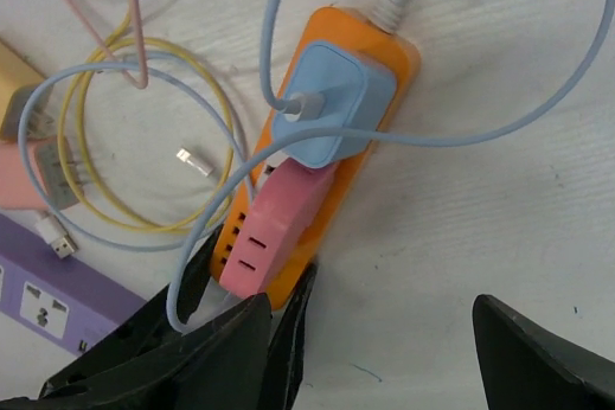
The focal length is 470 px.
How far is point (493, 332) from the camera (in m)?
0.126
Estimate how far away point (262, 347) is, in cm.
14.0
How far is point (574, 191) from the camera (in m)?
0.229
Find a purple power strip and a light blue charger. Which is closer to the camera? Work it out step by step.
Purple power strip: pixel (98, 302), depth ≈ 30.5 cm
Light blue charger: pixel (357, 85), depth ≈ 16.8 cm
Compare the depths: 16.8 < 30.5
Closer to the camera: light blue charger
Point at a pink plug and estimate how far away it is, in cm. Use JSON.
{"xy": [288, 202], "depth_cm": 18.4}
